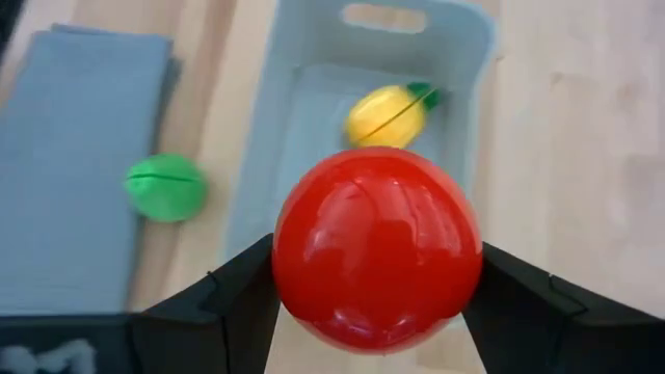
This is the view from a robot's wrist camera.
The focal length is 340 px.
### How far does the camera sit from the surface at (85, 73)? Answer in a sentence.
The surface at (85, 73) appears at a camera distance of 0.262 m.

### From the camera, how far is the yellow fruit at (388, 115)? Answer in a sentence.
The photo places the yellow fruit at (388, 115) at a depth of 0.233 m.

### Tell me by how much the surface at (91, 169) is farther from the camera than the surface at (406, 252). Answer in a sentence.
The distance from the camera to the surface at (91, 169) exceeds that to the surface at (406, 252) by 0.180 m.

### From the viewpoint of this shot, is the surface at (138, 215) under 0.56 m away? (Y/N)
Y

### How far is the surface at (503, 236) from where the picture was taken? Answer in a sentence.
The depth of the surface at (503, 236) is 0.258 m.

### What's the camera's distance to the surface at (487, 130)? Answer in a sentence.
The range from the camera to the surface at (487, 130) is 0.274 m.

